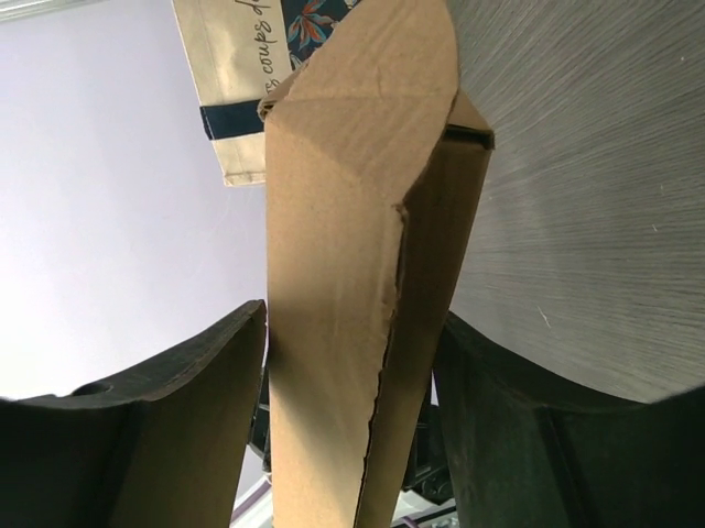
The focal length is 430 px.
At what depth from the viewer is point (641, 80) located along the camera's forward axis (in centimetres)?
21.2

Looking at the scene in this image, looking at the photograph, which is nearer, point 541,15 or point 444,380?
point 444,380

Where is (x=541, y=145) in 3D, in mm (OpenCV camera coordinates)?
(137, -86, 313)

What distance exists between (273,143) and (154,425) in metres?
0.065

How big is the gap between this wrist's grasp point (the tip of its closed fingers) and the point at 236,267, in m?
0.611

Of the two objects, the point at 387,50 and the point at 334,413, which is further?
the point at 334,413

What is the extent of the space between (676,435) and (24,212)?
862 mm

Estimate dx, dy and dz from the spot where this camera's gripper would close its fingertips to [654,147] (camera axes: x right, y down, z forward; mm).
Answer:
(154, -76, 66)

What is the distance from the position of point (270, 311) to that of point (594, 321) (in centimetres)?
26.9

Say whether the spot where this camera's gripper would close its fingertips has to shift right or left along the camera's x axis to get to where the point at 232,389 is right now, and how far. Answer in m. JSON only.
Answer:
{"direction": "left", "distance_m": 0.028}

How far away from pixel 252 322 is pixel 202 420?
0.146 feet

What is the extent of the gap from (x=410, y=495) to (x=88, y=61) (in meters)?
0.787

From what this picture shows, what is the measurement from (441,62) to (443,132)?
0.015m

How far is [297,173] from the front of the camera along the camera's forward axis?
0.098 m

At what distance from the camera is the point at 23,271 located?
69.2 cm

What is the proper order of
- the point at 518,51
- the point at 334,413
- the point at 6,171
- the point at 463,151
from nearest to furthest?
the point at 463,151 < the point at 334,413 < the point at 518,51 < the point at 6,171

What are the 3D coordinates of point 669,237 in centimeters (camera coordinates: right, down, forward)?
(16.4, -1.4, 22.2)

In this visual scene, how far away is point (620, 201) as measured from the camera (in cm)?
25.0

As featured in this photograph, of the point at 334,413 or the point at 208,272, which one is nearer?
the point at 334,413

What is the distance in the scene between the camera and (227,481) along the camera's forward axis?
10.7 centimetres

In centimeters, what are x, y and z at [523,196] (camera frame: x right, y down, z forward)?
(14.1, -5.6, 35.9)

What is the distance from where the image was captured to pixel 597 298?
0.297m

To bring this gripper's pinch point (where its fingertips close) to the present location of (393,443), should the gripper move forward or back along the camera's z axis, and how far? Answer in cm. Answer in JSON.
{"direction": "back", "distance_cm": 3.0}

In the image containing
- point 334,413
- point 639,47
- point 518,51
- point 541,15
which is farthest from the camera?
point 518,51

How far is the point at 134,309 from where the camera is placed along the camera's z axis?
712 mm

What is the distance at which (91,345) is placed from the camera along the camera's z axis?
0.710 m

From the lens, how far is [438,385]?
0.131 meters
